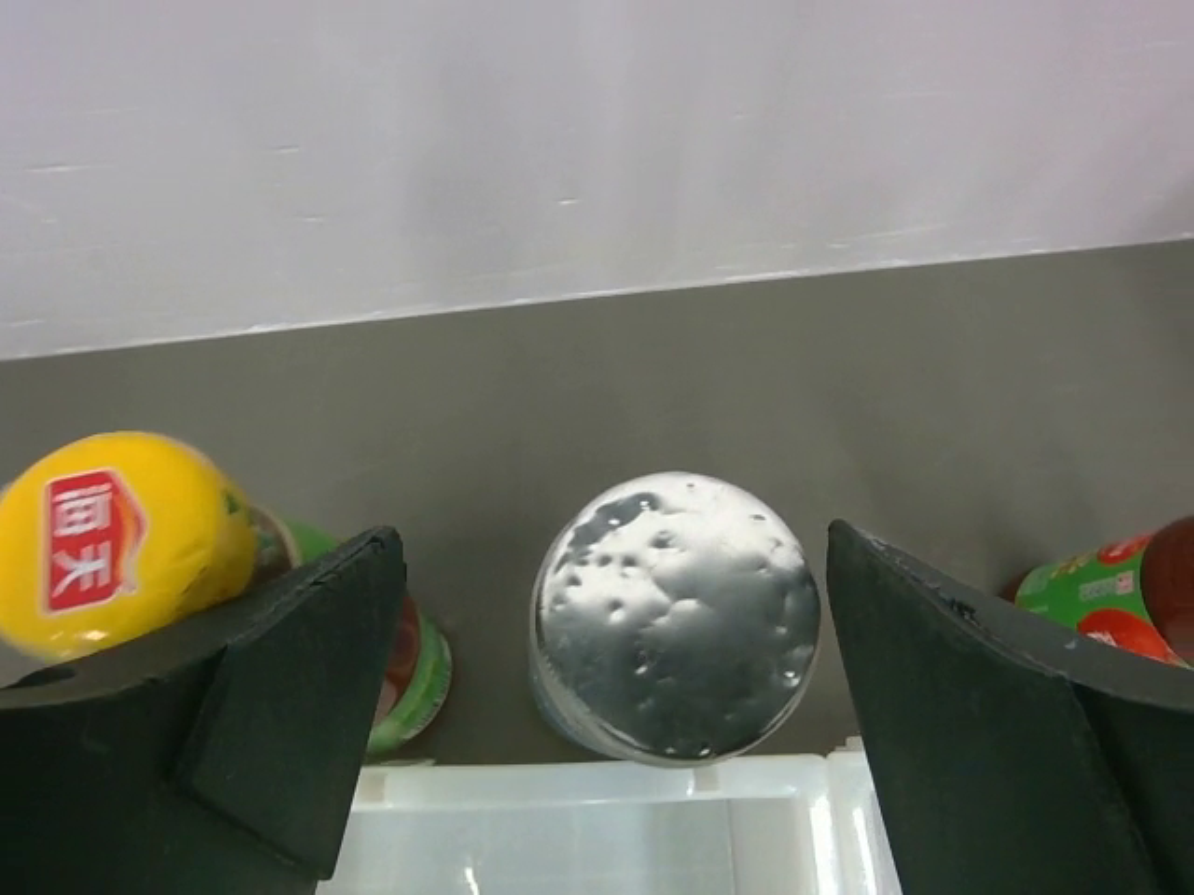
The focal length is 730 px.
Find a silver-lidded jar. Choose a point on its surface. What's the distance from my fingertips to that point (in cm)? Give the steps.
Where the fingertips would meet: pixel (611, 542), depth ≈ 14.9 cm
Silver-lidded jar: pixel (676, 616), depth ≈ 14.1 cm
Ahead = object depth - fingertip depth = 14.1 - 14.9 = -0.8 cm
Right of the fingertips ≈ 1.3 cm
Down from the fingertips ≈ 1.3 cm
Distance = sqrt(ahead^2 + right^2 + down^2) = sqrt((-0.8)^2 + 1.3^2 + 1.3^2) = 2.0 cm
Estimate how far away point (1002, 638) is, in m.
0.087
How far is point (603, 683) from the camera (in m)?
0.135
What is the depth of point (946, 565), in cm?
31.0
